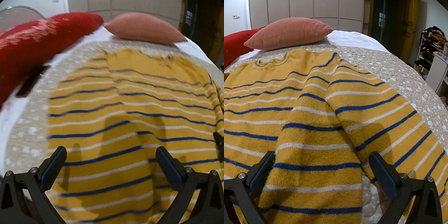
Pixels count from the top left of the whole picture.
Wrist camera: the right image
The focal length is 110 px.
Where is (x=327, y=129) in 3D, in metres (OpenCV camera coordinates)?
(-0.010, 0.019, 0.119)

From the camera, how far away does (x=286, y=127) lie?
0.104 metres

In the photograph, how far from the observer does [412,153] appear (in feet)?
0.345

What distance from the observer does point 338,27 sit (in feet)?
5.035

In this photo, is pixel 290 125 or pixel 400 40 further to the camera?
pixel 400 40

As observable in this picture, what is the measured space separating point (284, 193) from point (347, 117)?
0.100 metres

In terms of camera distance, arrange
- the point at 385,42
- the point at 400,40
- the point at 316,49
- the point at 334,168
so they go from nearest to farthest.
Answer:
the point at 334,168
the point at 316,49
the point at 400,40
the point at 385,42

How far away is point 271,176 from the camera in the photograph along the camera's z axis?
0.226ft

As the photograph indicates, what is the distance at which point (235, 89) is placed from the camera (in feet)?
0.573

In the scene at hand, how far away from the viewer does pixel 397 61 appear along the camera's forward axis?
0.351 meters

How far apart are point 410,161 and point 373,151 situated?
0.053m

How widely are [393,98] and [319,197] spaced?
17.9cm

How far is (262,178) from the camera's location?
2.52 inches

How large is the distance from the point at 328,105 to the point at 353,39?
0.725 meters

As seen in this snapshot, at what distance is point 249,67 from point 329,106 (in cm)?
31.2

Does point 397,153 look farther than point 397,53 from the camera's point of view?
No

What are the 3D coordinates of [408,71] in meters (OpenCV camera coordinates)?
(0.249, -0.139, 0.298)

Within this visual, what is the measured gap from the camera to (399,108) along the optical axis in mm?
159

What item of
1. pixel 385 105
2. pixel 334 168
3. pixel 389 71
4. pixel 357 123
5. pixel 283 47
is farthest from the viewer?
pixel 283 47

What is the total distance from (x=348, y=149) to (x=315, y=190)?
0.175 feet

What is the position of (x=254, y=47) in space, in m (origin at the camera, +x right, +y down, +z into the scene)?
(-0.377, -0.326, 0.358)

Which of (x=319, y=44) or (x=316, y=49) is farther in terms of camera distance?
(x=319, y=44)

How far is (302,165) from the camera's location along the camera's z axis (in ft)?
0.290
